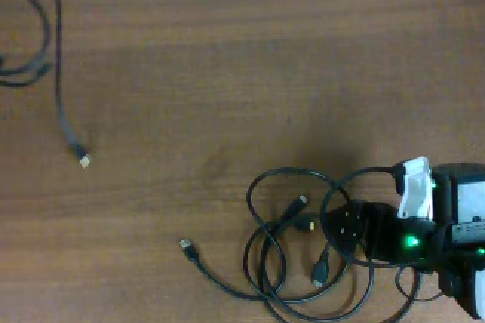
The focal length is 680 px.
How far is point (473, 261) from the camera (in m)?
0.65
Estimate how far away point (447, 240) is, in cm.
74.5
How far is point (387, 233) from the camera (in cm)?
80.9
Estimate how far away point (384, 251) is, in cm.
81.0
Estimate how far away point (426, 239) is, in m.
0.78
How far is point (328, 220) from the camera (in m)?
0.87
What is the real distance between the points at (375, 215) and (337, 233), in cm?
5.9
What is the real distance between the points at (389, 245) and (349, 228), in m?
0.05
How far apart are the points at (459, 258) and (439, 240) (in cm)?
7.9
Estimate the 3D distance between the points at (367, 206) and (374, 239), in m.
0.04
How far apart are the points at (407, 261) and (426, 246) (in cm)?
4.1
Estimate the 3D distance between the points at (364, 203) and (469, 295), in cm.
18.8
